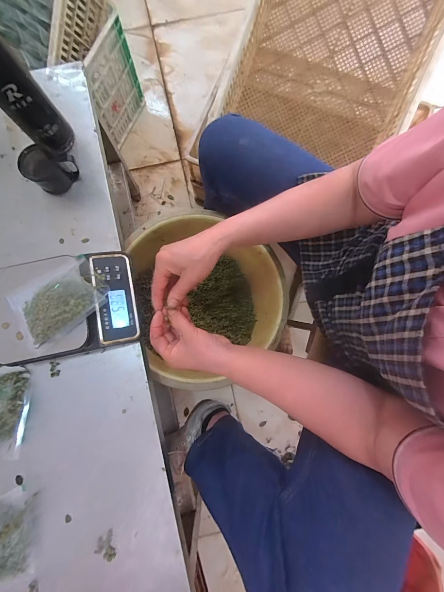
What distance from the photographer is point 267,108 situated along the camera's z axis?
806mm

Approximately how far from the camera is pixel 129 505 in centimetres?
42.0

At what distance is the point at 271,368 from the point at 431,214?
0.781 feet

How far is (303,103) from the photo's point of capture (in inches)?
31.50

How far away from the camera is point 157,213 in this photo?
3.236ft

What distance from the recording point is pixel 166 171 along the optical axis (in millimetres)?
1004

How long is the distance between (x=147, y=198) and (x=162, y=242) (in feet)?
1.46

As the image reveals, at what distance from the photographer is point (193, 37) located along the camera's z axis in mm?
1120

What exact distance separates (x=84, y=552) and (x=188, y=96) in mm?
1344

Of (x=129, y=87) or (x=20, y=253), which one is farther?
(x=129, y=87)

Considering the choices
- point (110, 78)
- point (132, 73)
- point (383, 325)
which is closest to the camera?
point (383, 325)

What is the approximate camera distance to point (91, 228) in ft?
1.59

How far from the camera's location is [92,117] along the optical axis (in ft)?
1.70

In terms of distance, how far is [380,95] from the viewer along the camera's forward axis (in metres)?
0.78

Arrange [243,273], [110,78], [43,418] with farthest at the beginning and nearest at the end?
[110,78], [243,273], [43,418]

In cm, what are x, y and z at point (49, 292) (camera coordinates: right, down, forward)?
(-24.4, -0.5, 38.6)

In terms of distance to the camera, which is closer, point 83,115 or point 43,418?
point 43,418

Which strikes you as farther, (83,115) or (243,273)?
(243,273)

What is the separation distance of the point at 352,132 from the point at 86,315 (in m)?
0.86

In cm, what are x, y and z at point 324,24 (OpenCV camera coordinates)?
(29.0, -76.6, 77.0)

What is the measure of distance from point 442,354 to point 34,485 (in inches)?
22.20

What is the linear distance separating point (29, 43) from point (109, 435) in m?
0.99

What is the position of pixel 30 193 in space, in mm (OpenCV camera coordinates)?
(-348, -187, 496)
